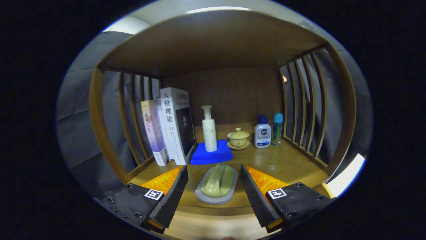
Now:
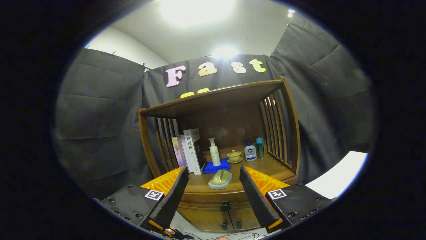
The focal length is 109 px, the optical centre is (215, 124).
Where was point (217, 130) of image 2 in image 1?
[217, 98]
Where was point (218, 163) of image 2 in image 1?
[214, 147]
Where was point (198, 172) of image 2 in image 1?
[181, 162]
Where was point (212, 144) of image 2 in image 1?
[207, 116]
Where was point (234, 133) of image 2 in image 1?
[241, 104]
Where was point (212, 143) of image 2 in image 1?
[207, 114]
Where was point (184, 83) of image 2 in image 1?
hidden
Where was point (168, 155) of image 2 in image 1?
[137, 132]
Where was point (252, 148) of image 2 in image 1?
[266, 129]
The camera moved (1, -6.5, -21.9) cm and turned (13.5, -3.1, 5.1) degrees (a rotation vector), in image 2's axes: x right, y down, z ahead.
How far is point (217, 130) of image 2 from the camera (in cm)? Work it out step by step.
Match in image 1: (217, 98)
Lens distortion: too large to triangulate
Depth ≈ 66.6 cm
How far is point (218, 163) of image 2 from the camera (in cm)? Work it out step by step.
Match in image 1: (214, 147)
Lens distortion: too large to triangulate
Depth ≈ 55.2 cm
